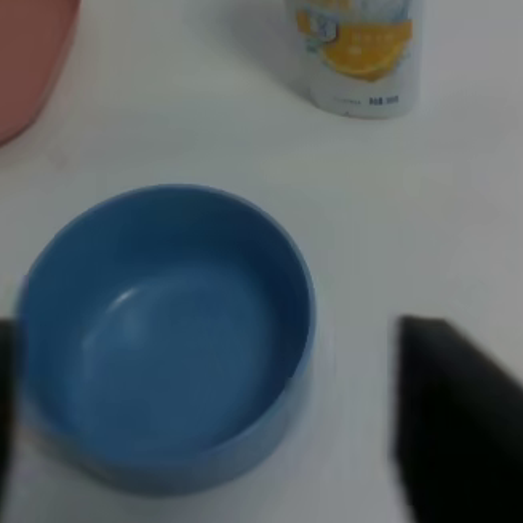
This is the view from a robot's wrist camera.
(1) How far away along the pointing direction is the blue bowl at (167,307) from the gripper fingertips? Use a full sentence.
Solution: Along the tool axis, the blue bowl at (167,307) sits beyond the tool tip by 0.254 metres.
